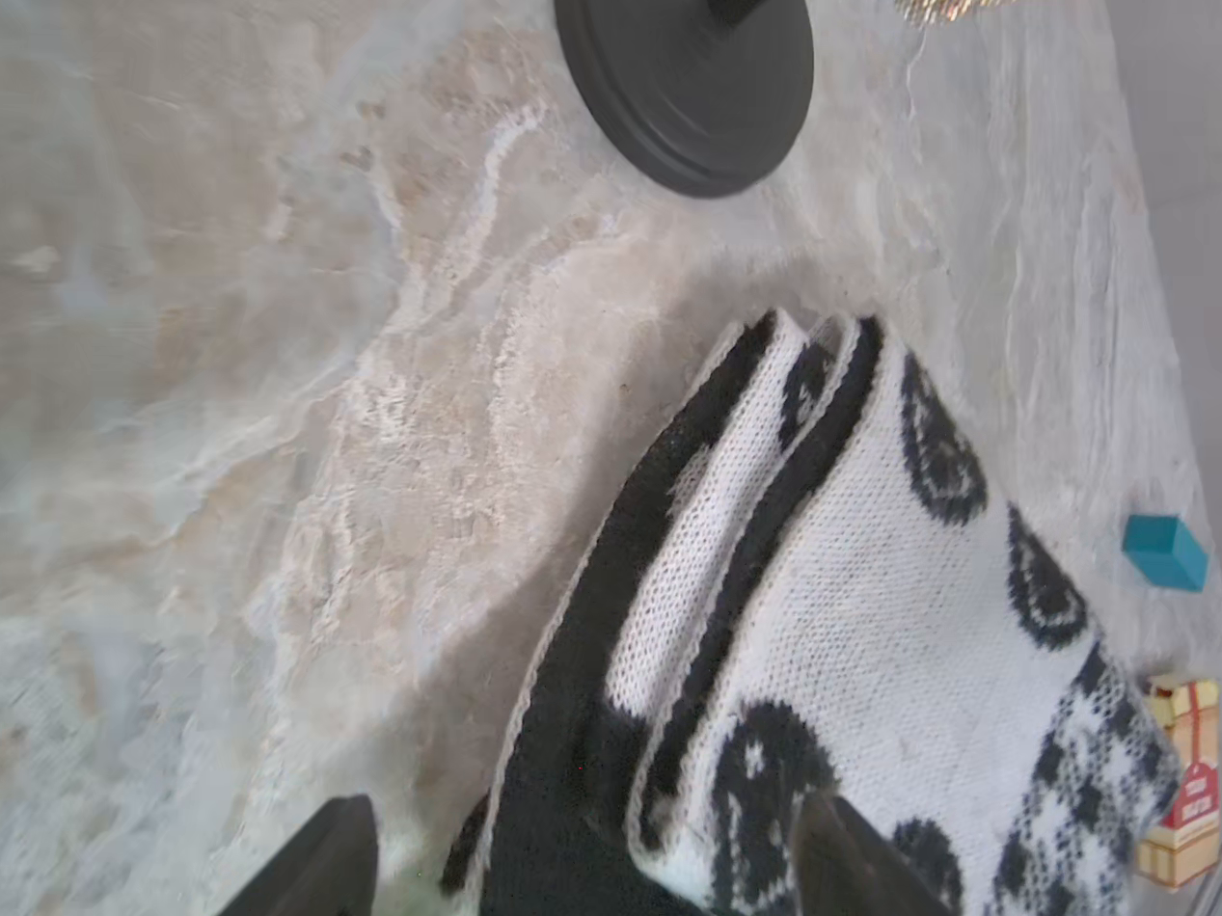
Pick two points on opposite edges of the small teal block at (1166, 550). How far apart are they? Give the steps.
Real size ≈ 4.5 cm
Endpoints: (1160, 586), (1172, 516)
Size in the image = √((1172 - 1160)² + (586 - 516)²) = 71 px
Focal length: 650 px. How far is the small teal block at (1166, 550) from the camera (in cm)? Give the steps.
Depth = focal length · real size / size in the image = 650 · 4.5 / 71 = 41.2 cm
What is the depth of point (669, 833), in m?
0.178
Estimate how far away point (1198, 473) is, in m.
0.509
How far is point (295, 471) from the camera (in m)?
0.172
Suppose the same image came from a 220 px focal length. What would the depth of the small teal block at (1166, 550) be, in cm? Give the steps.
Depth = focal length · real size / size in the image = 220 · 4.5 / 71 = 13.9 cm
